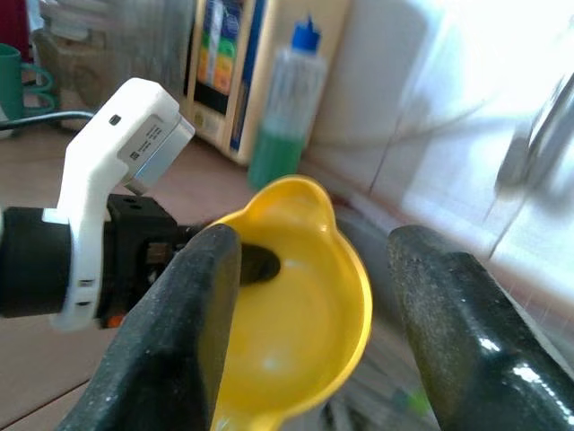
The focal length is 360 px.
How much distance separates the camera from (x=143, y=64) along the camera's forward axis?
0.432 m

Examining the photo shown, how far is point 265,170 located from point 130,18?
0.758 ft

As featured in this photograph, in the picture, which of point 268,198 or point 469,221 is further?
point 469,221

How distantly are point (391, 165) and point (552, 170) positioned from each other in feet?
0.638

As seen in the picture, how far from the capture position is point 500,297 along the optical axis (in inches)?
2.42

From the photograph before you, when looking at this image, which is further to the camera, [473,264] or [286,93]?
[286,93]

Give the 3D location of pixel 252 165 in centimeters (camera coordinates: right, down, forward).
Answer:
(-4.3, -5.6, 46.1)

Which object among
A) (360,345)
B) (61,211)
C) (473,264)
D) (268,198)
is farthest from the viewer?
(268,198)

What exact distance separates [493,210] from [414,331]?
455mm

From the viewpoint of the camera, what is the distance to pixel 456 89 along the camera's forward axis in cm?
45.7

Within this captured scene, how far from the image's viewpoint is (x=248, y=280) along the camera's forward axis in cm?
23.6

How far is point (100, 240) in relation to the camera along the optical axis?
0.513 ft

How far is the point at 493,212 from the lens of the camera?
1.521 feet

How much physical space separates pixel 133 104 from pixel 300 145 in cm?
29.0

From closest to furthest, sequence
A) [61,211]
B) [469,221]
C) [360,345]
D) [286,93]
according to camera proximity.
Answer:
[61,211] → [360,345] → [286,93] → [469,221]

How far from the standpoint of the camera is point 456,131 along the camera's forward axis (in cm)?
46.9

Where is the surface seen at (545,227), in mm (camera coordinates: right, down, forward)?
(315, 22, 433)

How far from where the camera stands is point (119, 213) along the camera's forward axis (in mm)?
167

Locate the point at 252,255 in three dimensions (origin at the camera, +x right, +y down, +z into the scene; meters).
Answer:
(-0.022, 0.030, 0.234)

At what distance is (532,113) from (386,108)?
7.06 inches

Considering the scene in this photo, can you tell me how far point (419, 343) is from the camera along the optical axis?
0.076 metres

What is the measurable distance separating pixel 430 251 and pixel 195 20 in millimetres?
474

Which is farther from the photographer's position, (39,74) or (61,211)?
(39,74)
